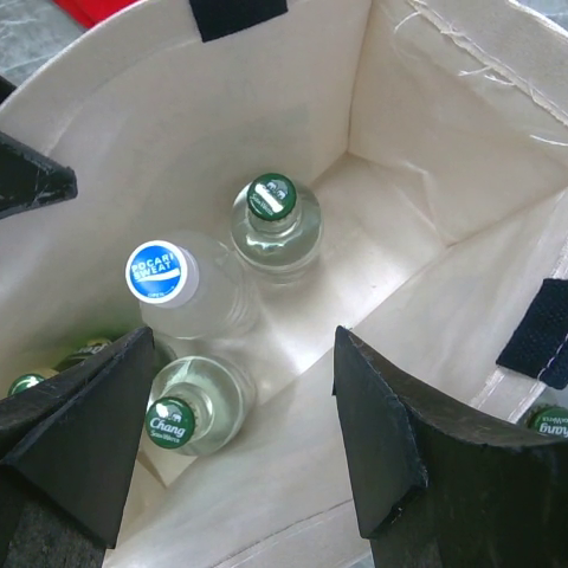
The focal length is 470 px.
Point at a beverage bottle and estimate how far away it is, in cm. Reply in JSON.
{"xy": [202, 399], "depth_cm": 26.8}
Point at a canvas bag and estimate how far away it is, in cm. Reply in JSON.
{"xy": [452, 130], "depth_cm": 25.3}
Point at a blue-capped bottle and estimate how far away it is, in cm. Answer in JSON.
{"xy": [192, 286], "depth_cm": 21.9}
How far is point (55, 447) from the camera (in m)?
0.079
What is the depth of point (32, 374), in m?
0.249
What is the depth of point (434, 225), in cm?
39.4
